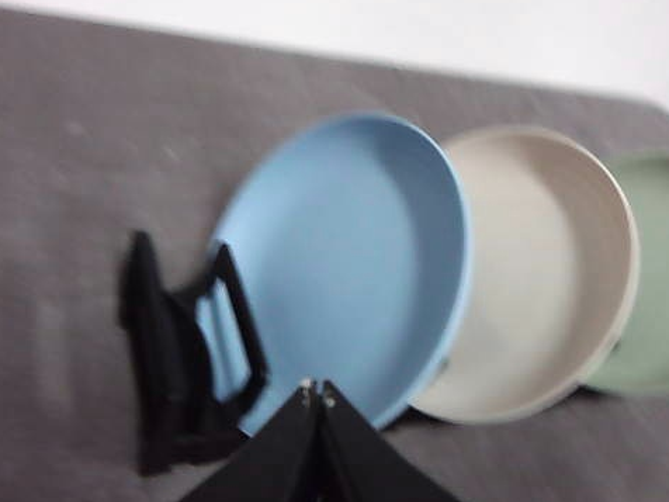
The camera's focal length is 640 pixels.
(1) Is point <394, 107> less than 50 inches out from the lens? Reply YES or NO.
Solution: YES.
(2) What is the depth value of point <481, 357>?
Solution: 42.2 centimeters.
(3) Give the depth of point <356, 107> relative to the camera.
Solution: 76.5 centimeters.
